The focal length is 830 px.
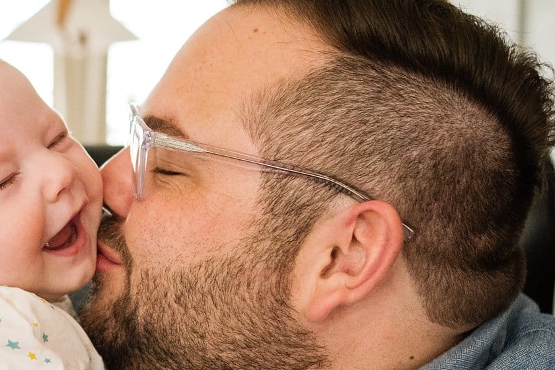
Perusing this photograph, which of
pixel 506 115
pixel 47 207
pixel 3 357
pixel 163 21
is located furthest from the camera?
pixel 163 21

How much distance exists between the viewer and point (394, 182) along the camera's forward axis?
111 centimetres

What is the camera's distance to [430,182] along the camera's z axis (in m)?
1.11

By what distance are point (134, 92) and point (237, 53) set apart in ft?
18.6

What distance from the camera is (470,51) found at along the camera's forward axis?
115 centimetres

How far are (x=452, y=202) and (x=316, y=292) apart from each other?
214 mm

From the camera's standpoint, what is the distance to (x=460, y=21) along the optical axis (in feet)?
3.82

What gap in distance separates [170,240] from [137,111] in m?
0.21

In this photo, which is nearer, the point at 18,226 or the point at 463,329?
the point at 18,226

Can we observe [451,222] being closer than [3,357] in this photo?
No

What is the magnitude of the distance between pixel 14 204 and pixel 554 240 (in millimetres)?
950

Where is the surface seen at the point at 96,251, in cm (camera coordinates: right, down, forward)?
(-25, 9, 112)

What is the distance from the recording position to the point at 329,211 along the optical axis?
3.60 ft

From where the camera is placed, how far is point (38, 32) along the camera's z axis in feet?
10.8

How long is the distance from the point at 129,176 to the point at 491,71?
0.51m

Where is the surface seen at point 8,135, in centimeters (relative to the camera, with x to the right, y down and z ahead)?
(-33, -6, 99)

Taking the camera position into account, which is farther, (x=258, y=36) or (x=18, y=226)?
(x=258, y=36)

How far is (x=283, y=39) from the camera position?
1.14 metres

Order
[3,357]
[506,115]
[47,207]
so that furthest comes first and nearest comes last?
[506,115]
[47,207]
[3,357]

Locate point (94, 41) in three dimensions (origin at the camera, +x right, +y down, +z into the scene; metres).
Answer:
(-0.77, -0.60, 3.47)

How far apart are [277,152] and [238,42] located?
170mm

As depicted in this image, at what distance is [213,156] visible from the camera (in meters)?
1.11

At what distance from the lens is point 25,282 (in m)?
0.96
